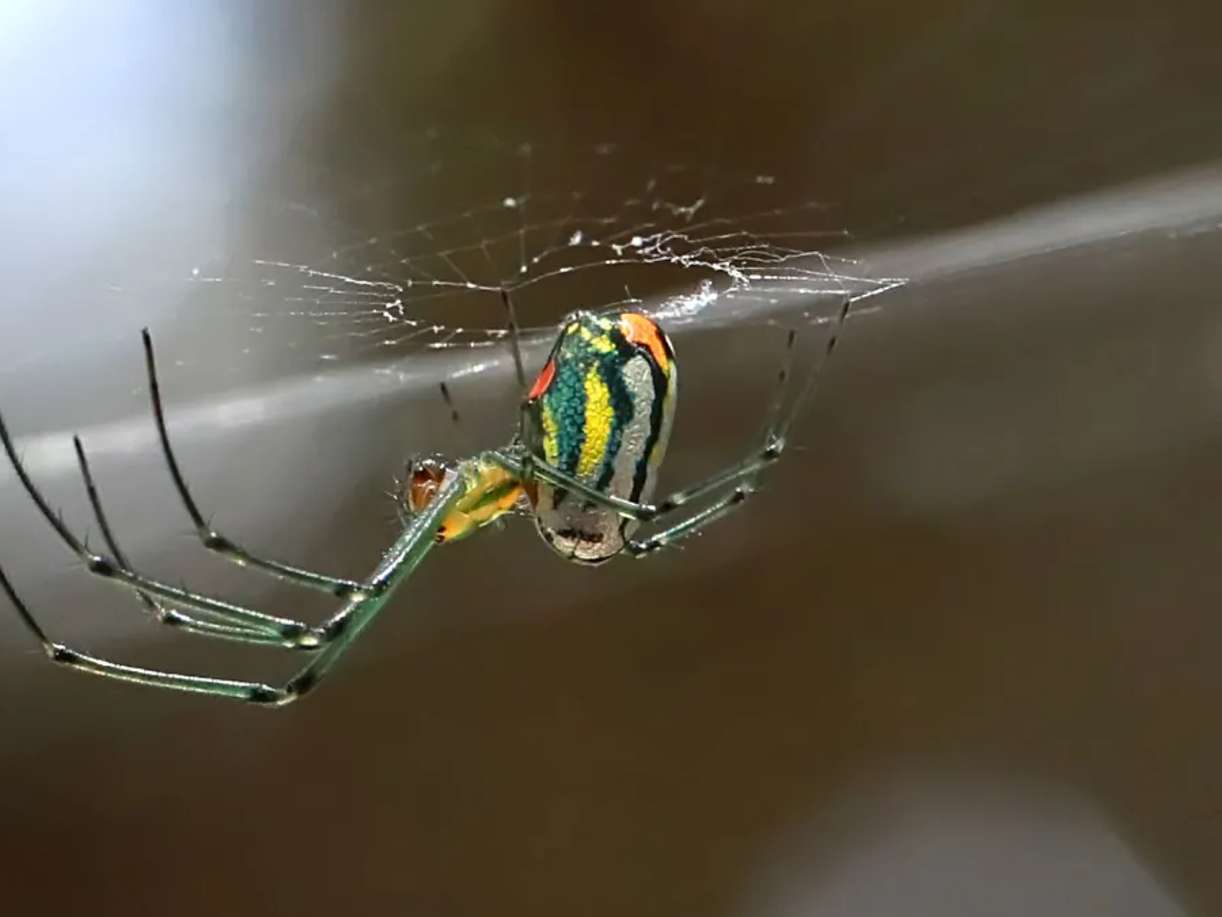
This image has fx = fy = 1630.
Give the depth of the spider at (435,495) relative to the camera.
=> Around 4.2 cm.
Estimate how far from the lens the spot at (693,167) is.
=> About 6.2 cm from the camera.
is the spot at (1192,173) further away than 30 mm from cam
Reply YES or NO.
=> YES
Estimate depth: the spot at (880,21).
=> That's 6.3 cm.
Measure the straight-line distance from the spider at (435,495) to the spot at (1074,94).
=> About 3.5 cm, straight-line.
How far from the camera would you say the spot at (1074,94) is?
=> Roughly 6.2 cm from the viewpoint.
